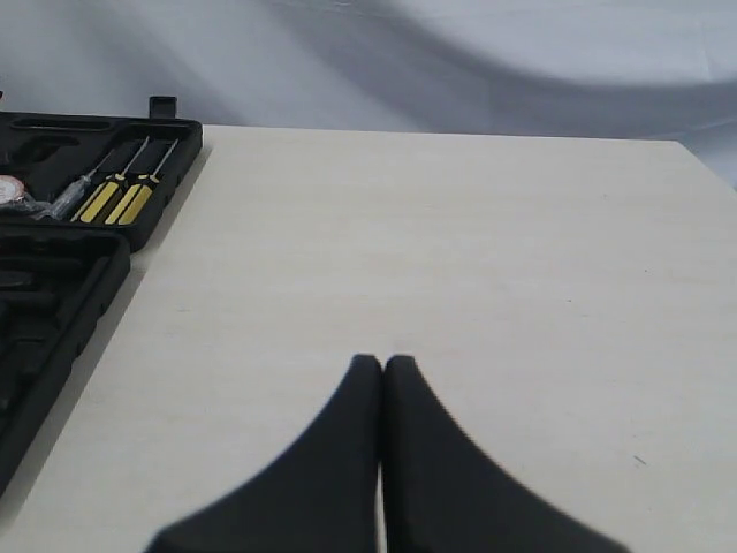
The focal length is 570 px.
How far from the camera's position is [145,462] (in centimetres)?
29.6

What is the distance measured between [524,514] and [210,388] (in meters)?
0.301

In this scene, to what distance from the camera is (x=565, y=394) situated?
34.5cm

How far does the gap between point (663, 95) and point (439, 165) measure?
17.56 inches

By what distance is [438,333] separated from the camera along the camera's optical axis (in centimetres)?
38.6

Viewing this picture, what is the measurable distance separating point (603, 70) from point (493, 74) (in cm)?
15.7

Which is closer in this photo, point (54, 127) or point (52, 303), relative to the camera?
point (52, 303)

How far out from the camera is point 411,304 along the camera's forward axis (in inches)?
16.14

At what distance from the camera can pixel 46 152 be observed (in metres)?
0.559

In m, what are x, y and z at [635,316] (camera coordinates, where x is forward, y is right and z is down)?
(0.409, 0.191, 0.045)

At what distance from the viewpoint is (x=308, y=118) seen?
33.09 inches

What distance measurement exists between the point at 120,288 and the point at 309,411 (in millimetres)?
179

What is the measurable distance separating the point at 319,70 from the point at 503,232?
43.2 cm

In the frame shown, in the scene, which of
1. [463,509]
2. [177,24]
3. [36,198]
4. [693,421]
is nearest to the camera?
[463,509]

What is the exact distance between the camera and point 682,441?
0.320m

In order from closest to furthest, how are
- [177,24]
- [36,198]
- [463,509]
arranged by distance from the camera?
[463,509]
[36,198]
[177,24]

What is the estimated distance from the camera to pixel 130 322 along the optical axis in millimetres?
381

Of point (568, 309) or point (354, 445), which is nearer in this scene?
point (354, 445)

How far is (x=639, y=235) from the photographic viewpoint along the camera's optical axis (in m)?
0.498

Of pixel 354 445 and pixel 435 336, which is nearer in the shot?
pixel 354 445

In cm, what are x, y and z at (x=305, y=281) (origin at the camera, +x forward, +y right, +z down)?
(42.7, -4.6, 2.1)

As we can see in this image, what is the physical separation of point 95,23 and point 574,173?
627mm

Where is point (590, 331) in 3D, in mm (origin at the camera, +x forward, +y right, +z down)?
(393, 154, 54)
